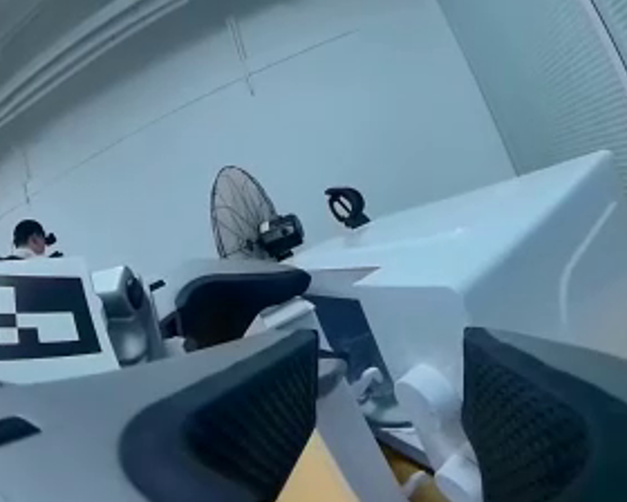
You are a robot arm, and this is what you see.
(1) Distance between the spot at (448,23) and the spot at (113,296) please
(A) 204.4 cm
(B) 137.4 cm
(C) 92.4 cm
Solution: (A)
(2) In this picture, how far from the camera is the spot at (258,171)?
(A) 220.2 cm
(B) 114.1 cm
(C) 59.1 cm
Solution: (A)
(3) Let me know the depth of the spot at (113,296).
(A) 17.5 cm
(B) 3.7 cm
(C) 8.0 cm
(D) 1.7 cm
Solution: (A)
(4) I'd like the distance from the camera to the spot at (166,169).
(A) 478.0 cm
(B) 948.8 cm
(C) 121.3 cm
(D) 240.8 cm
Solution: (D)
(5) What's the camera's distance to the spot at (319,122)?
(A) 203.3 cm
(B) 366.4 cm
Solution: (A)
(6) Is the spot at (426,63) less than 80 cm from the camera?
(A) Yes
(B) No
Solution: (B)
